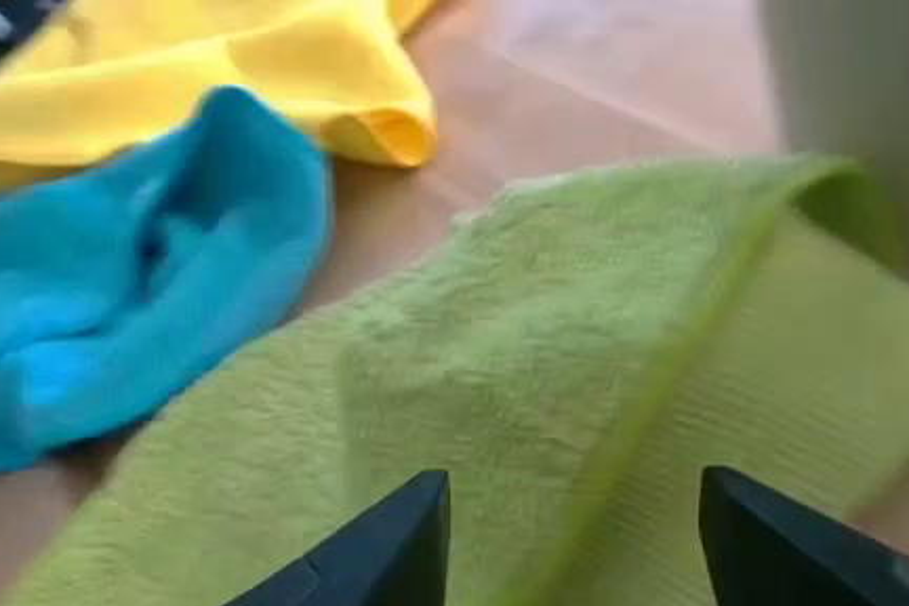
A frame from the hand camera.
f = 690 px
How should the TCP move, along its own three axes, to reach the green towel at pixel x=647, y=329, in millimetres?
Right by 12mm, up by 24mm, forward by 14mm.

